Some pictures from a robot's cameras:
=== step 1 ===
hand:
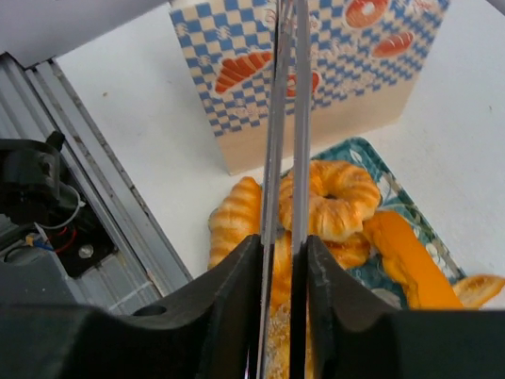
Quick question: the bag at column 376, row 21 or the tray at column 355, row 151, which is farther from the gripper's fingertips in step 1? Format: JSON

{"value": "tray"}

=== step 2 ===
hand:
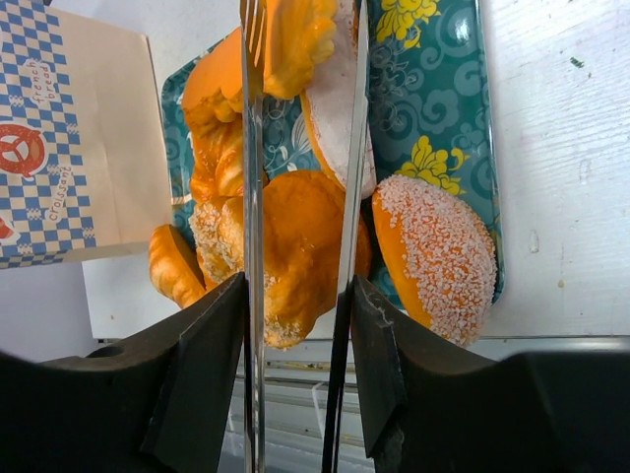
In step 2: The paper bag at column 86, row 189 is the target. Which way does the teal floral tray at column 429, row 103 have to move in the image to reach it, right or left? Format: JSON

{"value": "left"}

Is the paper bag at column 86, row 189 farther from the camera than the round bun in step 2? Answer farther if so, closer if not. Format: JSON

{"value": "farther"}

